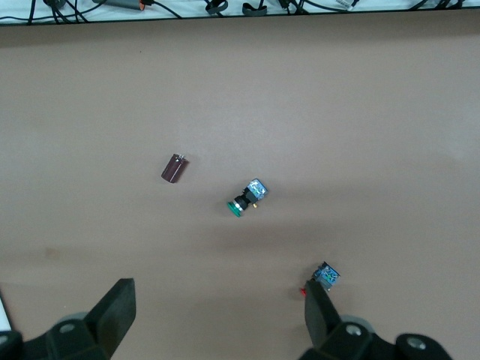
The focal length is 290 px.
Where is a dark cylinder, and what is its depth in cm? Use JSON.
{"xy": [177, 164], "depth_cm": 55.4}
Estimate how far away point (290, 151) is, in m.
0.569
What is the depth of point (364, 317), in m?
0.592
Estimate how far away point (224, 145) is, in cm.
57.2
